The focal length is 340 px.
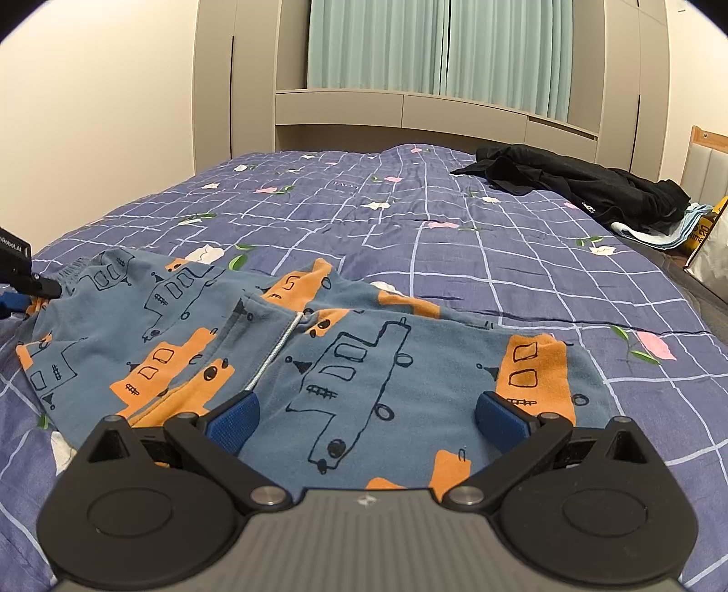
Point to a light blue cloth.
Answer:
(689,227)

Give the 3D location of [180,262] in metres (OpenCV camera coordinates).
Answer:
(-0.171, -0.050, 0.272)

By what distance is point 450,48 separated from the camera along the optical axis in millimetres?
1608

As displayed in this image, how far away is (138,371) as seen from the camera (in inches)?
6.95

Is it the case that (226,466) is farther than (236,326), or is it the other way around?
(236,326)

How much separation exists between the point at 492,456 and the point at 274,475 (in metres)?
0.086

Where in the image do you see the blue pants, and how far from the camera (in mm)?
(355, 364), 163 mm

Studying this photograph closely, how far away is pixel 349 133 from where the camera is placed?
1704 mm

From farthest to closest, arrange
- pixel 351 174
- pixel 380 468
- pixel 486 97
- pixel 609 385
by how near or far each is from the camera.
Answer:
pixel 486 97
pixel 351 174
pixel 609 385
pixel 380 468

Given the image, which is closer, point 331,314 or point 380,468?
point 380,468

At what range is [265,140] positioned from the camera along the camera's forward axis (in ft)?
5.422

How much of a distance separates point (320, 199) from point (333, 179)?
0.624ft

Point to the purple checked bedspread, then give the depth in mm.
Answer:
(455,255), 309 mm

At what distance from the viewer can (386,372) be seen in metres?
0.162

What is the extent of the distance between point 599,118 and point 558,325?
201.5cm

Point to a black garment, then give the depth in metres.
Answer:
(578, 185), 0.754 metres

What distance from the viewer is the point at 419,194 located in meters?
0.550

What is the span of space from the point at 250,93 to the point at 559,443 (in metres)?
2.050

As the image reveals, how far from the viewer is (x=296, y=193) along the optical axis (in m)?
0.570

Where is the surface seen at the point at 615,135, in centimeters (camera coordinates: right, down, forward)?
(145.9, -107.2, 136.5)

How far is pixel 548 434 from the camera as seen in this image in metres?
0.076
